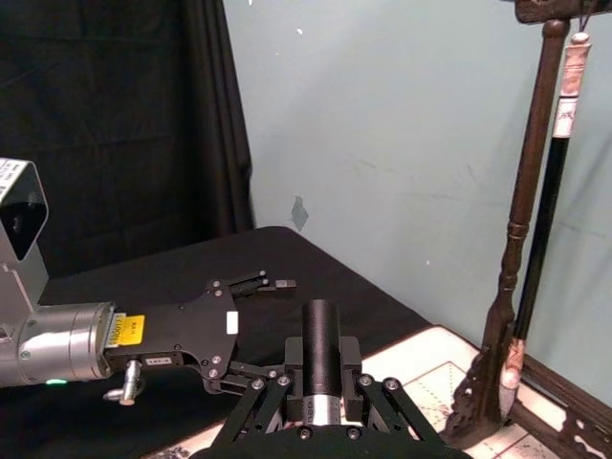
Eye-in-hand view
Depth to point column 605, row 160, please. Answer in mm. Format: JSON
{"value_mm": 283}
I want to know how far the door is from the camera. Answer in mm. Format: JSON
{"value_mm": null}
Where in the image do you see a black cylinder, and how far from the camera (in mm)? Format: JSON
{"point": [321, 345], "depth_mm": 157}
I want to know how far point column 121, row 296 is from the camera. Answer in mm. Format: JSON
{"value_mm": 592}
